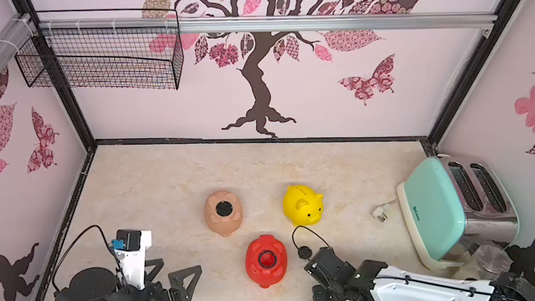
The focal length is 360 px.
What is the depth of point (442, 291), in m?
0.521
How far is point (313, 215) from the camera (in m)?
0.964
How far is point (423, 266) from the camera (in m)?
0.935
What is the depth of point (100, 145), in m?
1.242
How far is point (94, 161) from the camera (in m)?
1.193
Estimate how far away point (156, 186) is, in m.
1.121
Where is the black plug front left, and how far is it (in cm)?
(223, 208), 95.1 cm
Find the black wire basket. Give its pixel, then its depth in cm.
(141, 60), 82.7 cm
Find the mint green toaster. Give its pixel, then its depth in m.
(453, 207), 0.851 m
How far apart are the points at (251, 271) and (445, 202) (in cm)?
49.0
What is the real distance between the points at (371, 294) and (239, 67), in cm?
74.2
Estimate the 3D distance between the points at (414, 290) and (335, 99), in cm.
75.0
